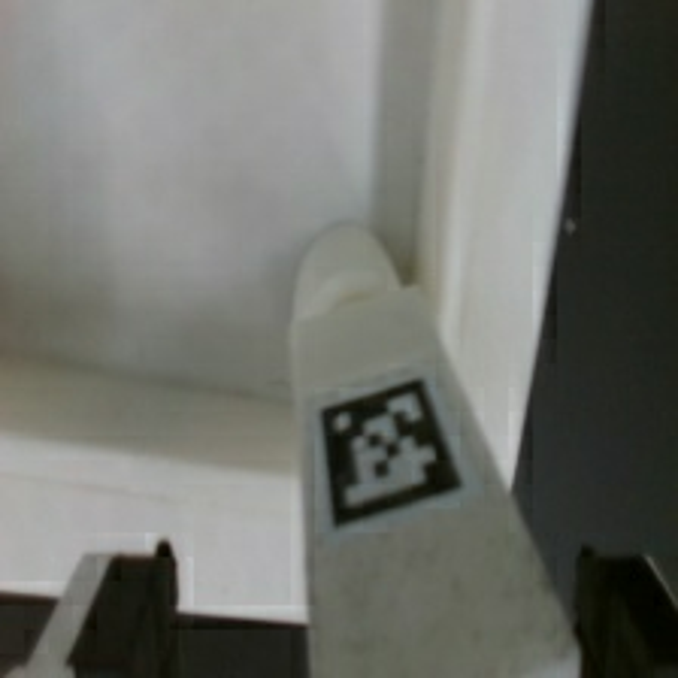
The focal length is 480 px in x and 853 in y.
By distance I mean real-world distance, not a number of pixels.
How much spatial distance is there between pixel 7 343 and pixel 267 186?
3.09 inches

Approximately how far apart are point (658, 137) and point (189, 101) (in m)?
0.139

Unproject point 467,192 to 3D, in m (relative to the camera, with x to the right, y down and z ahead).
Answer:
(0.030, -0.019, 0.114)

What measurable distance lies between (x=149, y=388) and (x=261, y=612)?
0.049 m

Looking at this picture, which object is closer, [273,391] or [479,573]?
[479,573]

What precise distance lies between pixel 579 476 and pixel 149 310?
14.7cm

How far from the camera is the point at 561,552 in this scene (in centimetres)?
17.7

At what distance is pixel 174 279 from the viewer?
13.8cm

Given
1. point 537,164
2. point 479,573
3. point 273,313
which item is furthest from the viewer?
point 273,313

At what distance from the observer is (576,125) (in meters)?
0.143

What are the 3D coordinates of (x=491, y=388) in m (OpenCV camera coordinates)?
(0.039, 0.008, 0.126)

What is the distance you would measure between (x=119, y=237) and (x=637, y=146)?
15.3 centimetres

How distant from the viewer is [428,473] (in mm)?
75

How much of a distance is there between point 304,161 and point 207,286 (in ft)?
0.114

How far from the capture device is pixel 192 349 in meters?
0.143

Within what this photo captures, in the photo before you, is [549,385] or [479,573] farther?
[549,385]

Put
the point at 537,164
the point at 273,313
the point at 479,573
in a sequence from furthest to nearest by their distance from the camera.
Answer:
the point at 273,313 > the point at 537,164 > the point at 479,573

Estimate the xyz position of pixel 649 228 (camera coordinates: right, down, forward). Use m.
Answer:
(0.097, -0.019, 0.153)

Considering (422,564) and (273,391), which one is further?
(273,391)

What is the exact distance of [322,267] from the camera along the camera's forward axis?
0.422ft

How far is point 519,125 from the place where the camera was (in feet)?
0.367

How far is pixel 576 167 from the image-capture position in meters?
0.146

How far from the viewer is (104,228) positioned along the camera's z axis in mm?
133
